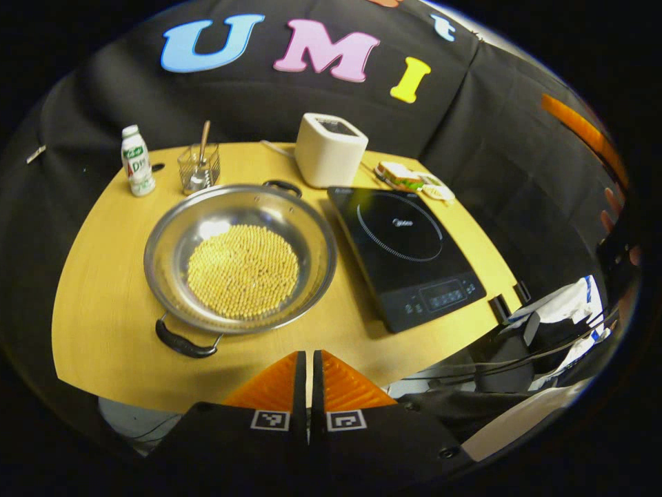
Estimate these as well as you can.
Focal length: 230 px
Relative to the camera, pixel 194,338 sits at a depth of 23.6 centimetres.
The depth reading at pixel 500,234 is 86.5 centimetres.
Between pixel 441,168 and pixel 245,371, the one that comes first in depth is pixel 245,371.
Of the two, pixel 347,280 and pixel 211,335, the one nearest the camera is pixel 211,335.
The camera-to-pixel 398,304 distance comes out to 29.6 centimetres.
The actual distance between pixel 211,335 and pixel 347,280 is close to 23.3 centimetres.
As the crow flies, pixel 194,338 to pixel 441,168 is 131.5 centimetres.
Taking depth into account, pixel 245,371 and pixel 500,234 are 117.7 centimetres apart.
